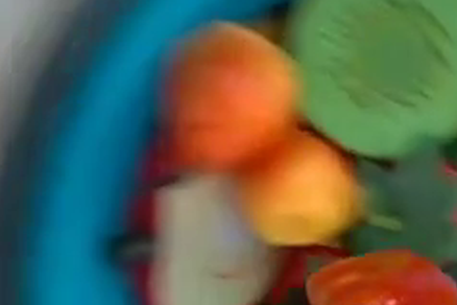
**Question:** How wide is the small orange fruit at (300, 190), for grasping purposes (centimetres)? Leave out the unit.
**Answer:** 2.9

